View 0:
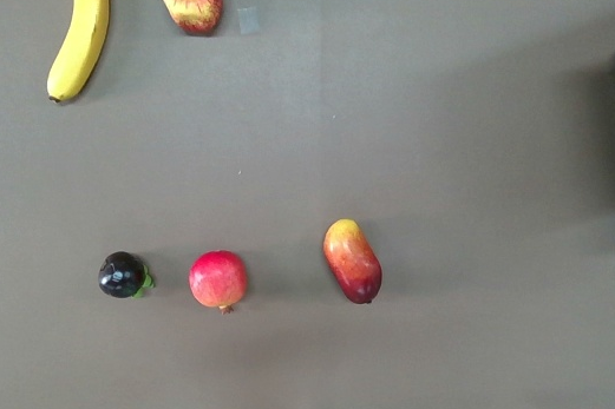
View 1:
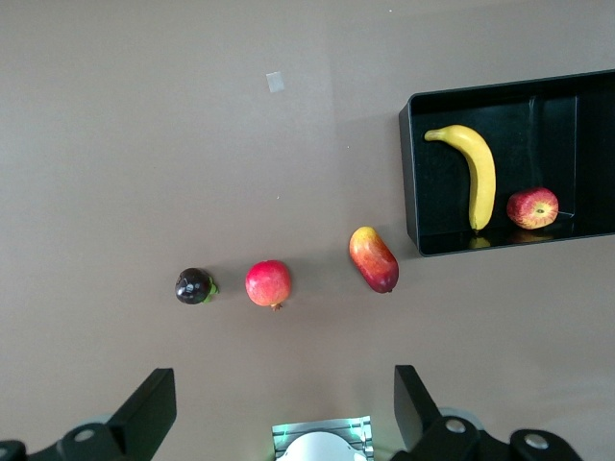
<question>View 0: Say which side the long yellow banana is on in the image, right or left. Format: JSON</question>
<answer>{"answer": "left"}</answer>
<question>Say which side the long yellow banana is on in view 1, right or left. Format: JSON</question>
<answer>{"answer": "right"}</answer>
